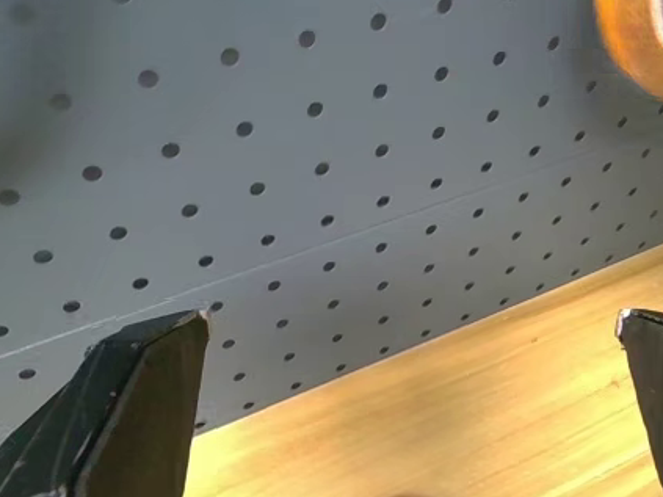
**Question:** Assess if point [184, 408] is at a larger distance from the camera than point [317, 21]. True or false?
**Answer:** False

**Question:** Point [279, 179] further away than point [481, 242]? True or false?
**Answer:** False

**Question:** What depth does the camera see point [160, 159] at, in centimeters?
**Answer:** 19.9 cm

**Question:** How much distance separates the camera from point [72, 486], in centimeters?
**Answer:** 6.2 cm

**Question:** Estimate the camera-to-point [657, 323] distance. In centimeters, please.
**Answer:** 9.2 cm

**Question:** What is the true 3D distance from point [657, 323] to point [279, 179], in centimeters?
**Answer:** 15.1 cm

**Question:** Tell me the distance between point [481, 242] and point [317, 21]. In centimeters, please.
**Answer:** 14.3 cm

